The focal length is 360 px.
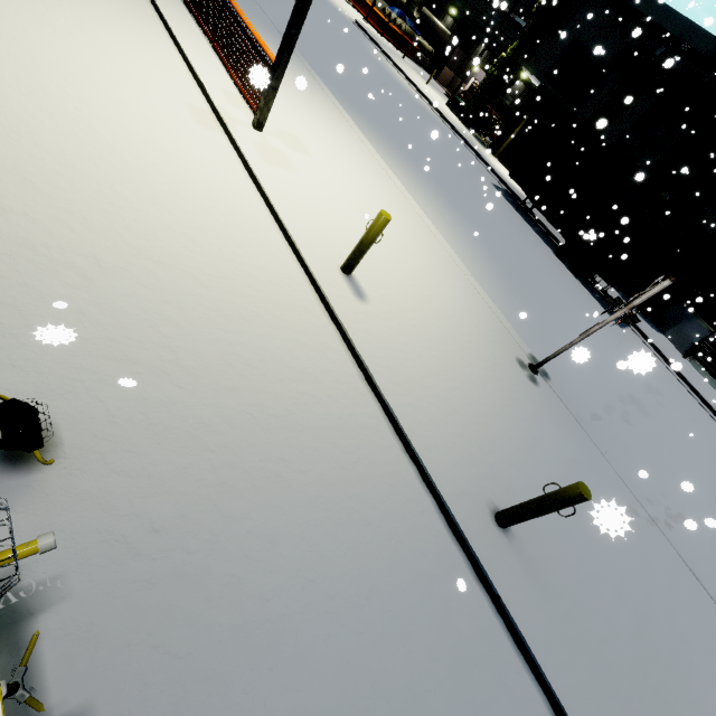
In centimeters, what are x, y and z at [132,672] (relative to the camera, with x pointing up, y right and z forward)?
(-193, -138, 220)

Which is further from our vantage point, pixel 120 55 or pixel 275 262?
pixel 120 55

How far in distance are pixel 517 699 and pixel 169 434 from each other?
4.15 metres

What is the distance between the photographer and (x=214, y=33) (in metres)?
8.43

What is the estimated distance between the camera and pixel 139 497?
9.00 ft

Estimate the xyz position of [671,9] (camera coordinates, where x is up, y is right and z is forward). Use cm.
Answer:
(1892, 1704, 1944)

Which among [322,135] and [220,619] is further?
[322,135]

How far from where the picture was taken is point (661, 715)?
4176mm

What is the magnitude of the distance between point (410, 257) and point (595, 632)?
6720 mm

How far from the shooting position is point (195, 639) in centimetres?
245

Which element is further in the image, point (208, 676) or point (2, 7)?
point (2, 7)

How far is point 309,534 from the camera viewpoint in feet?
10.7

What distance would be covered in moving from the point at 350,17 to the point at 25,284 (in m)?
40.2

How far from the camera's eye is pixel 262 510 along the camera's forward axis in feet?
10.4

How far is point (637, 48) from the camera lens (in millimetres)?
20516

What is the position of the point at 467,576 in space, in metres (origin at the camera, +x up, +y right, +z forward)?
(-2.43, 1.21, 3.97)

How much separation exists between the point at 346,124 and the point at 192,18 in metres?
4.45

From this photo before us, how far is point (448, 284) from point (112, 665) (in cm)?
772

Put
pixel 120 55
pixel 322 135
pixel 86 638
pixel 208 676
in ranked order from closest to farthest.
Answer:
pixel 86 638
pixel 208 676
pixel 120 55
pixel 322 135

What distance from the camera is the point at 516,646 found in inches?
150

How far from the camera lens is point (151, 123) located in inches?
222

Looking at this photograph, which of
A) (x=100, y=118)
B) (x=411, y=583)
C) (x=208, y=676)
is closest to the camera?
(x=208, y=676)

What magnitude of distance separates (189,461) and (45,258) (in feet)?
7.88
